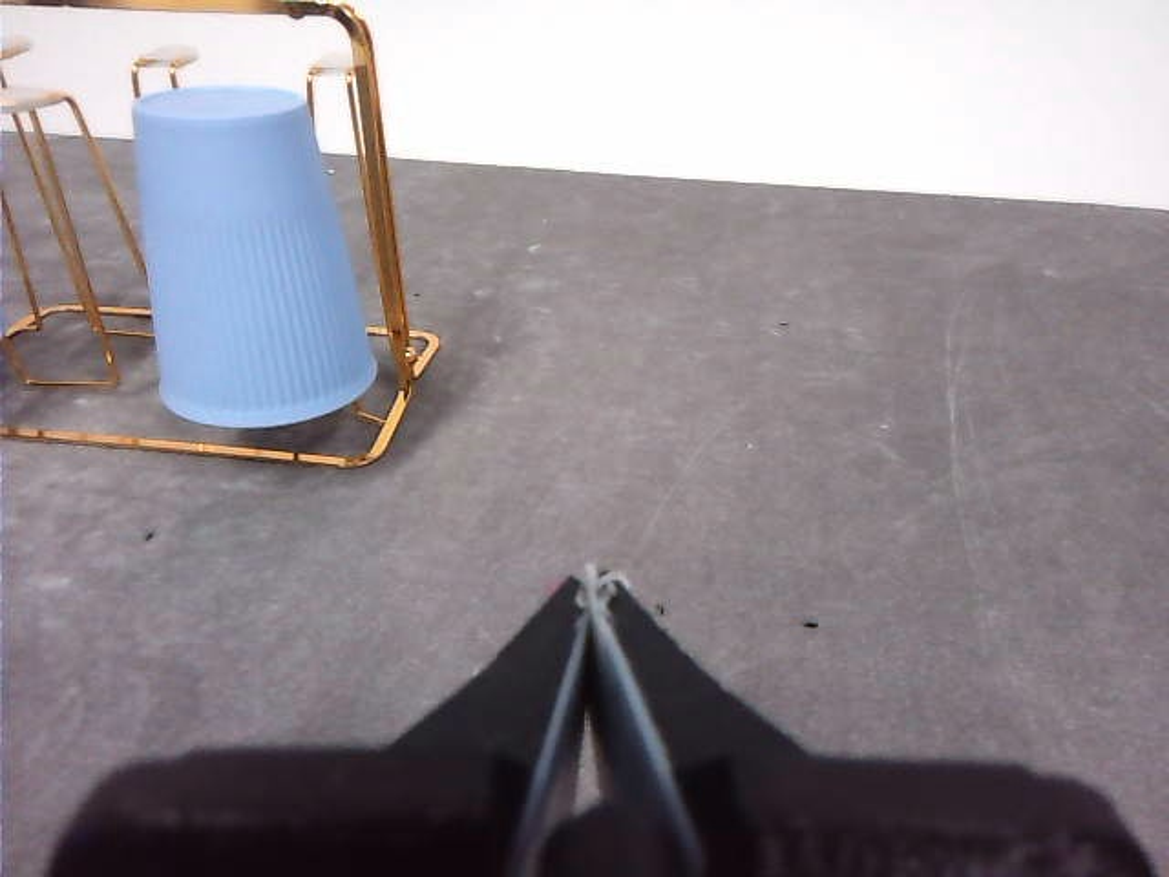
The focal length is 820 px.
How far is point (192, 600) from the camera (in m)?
0.29
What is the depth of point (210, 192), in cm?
26.9
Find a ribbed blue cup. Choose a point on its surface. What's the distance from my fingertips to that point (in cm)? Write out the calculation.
Where the fingertips would meet: at (605, 633), depth ~ 12.3 cm
Ribbed blue cup: at (262, 342), depth ~ 29.5 cm
Forward = object depth - fingertip depth = 29.5 - 12.3 = 17.2 cm
Right of the fingertips ~ -12.2 cm
Down from the fingertips ~ -6.3 cm
Straight-line distance = sqrt(forward**2 + right**2 + down**2) = sqrt(17.2**2 + (-12.2)**2 + (-6.3)**2) = 22.0 cm
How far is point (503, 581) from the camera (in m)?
0.30
